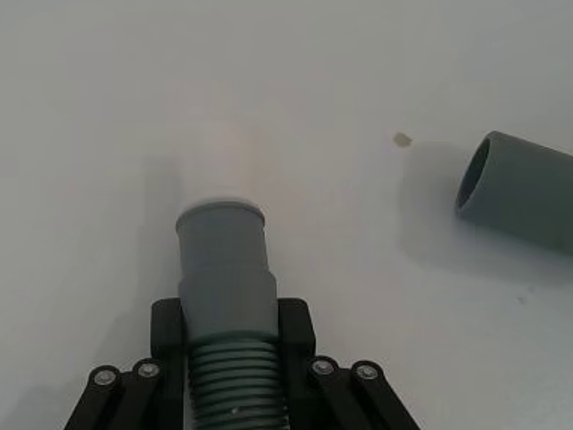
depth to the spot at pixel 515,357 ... 0.188 m
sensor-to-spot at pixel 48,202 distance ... 0.166 m
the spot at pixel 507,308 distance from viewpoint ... 0.195 m
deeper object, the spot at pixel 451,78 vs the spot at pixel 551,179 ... the spot at pixel 451,78
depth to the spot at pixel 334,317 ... 0.175 m
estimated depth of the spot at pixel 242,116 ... 0.201 m
